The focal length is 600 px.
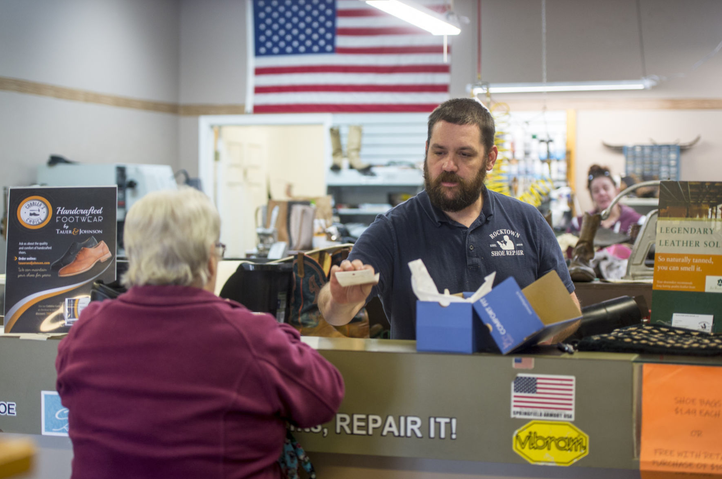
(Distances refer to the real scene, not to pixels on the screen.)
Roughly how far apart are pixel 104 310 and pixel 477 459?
0.85 meters

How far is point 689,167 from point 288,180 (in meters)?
5.93

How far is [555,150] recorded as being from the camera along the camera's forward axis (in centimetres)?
722

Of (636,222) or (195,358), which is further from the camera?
(636,222)

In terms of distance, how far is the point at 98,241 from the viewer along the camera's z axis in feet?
5.87

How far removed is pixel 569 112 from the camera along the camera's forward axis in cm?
723

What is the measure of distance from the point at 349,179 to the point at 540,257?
220 inches

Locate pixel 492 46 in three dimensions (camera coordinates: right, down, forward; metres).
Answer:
(1.62, -2.37, 7.39)

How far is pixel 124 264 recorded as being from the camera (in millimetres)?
2465

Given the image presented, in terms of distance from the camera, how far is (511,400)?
1.33 m

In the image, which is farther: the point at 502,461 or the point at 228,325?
the point at 502,461

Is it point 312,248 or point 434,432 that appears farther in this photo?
point 312,248

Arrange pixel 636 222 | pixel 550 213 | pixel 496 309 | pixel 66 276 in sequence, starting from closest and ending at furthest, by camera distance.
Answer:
1. pixel 496 309
2. pixel 66 276
3. pixel 550 213
4. pixel 636 222

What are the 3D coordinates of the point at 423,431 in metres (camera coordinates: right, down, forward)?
(0.14, 0.43, 1.36)

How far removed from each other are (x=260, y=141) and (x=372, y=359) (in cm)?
774

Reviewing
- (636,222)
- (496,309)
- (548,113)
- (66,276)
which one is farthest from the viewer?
(548,113)

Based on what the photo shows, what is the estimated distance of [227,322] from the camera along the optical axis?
108 centimetres

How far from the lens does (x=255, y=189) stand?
28.2 feet

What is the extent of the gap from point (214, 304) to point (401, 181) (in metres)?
6.18

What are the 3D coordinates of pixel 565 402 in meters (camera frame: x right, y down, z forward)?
(0.45, 0.36, 1.31)

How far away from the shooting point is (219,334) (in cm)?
107

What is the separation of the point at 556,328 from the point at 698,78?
7049mm

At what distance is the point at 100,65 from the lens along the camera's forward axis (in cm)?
668
